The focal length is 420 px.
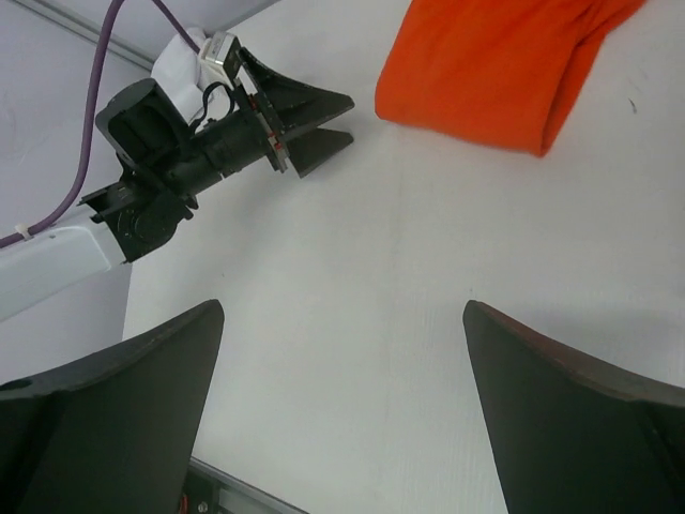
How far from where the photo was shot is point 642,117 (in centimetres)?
35.6

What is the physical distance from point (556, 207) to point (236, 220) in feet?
1.463

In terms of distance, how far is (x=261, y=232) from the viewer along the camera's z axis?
600 millimetres

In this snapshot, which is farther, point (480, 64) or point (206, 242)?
point (206, 242)

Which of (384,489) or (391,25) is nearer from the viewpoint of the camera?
(384,489)

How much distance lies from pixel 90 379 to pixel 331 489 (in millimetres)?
452

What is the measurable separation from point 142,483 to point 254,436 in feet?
1.621

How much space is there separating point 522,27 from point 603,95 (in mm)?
103

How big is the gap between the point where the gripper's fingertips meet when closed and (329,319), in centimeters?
35.8

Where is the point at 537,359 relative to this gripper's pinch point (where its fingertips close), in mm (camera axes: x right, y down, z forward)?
(45, 4, -57)

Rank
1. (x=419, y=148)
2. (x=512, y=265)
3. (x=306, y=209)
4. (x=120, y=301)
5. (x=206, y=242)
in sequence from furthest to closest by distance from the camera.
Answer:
(x=120, y=301) → (x=206, y=242) → (x=306, y=209) → (x=419, y=148) → (x=512, y=265)

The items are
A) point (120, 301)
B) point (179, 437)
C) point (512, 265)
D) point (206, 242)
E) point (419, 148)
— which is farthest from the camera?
point (120, 301)

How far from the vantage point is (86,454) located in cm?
7.2

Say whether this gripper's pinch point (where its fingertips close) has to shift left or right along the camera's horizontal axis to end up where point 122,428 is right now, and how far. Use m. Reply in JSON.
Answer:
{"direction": "left", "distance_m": 0.044}

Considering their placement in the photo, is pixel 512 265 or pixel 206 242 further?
pixel 206 242

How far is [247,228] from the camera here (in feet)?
2.037

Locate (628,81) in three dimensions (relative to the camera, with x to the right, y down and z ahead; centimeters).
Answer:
(25.6, -16.4, 36.7)

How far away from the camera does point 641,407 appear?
0.198 ft

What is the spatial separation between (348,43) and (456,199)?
0.979ft

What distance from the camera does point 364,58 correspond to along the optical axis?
21.72 inches

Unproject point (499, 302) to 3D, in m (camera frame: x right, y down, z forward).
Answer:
(0.149, 0.037, 0.397)

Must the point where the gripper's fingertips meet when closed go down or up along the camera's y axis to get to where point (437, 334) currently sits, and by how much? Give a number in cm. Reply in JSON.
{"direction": "down", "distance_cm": 5.5}

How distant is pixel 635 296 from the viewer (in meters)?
0.338

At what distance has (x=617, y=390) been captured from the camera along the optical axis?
71 millimetres

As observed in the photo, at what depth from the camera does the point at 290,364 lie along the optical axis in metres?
0.528

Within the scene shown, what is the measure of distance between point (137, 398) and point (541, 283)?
0.367 metres

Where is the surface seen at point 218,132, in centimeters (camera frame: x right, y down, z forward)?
(-13.4, -14.2, 44.3)
